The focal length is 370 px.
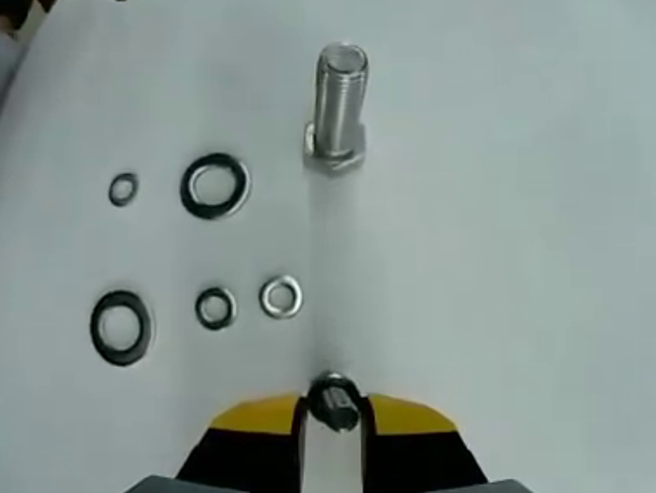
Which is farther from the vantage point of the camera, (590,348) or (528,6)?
(528,6)

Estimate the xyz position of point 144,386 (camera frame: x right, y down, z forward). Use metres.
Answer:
(-0.082, 0.064, 0.144)

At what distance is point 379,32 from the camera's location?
210mm

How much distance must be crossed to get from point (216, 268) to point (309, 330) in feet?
0.166

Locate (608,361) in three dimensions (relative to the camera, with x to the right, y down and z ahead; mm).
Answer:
(159, 66, 157)

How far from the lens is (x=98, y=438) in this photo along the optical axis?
0.134 metres

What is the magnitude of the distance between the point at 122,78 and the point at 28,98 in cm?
8.8

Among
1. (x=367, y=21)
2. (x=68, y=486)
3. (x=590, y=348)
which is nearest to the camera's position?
(x=68, y=486)

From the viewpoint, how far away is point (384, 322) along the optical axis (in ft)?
0.521

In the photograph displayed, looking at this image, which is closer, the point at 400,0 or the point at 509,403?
the point at 509,403

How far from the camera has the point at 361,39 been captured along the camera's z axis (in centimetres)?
20.7

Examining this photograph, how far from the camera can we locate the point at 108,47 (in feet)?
0.656

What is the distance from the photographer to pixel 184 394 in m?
0.145

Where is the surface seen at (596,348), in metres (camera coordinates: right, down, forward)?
(0.148, 0.057, 0.159)

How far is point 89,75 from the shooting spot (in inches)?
7.57

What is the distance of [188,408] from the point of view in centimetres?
14.3

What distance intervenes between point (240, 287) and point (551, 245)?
0.529ft

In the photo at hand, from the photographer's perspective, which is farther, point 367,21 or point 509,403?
point 367,21

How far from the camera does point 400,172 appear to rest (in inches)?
7.08

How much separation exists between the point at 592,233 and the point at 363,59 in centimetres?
16.7

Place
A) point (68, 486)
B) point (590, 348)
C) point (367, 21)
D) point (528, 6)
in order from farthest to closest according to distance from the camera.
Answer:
1. point (528, 6)
2. point (367, 21)
3. point (590, 348)
4. point (68, 486)

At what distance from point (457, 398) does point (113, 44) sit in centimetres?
30.4

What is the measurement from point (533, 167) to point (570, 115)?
0.217 ft
